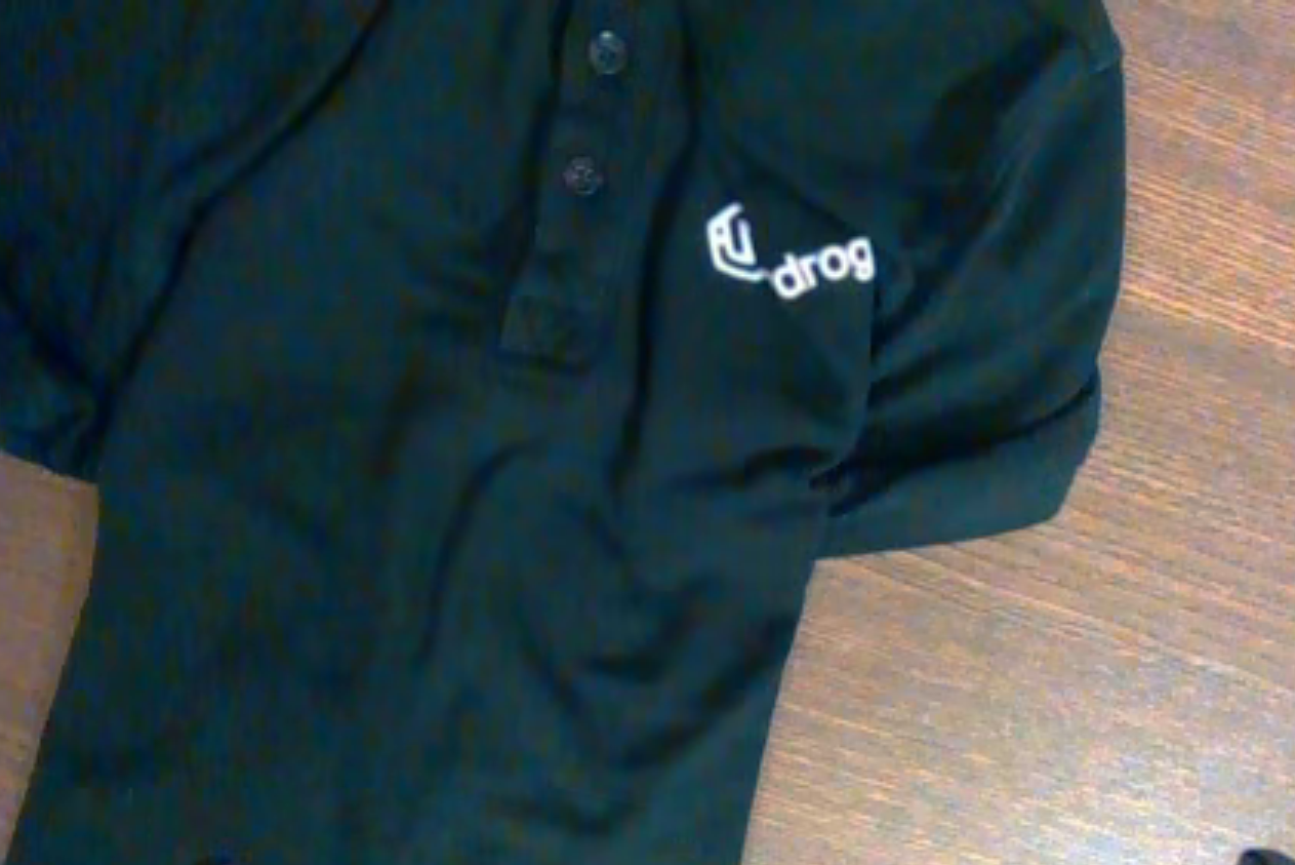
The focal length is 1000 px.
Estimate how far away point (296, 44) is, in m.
0.28
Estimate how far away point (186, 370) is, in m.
0.28
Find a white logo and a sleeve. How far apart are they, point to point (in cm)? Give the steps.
White logo: at (844, 263), depth ~ 28.2 cm
Sleeve: at (952, 475), depth ~ 29.1 cm
Gap across the image ~ 6.7 cm
Depth gap = 29.1 - 28.2 = 0.9 cm
Total distance = sqrt(gap across the image**2 + depth gap**2) = sqrt(6.7**2 + 0.9**2) = 6.8 cm
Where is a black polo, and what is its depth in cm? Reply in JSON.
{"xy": [530, 312], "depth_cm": 28.1}
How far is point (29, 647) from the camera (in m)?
0.30
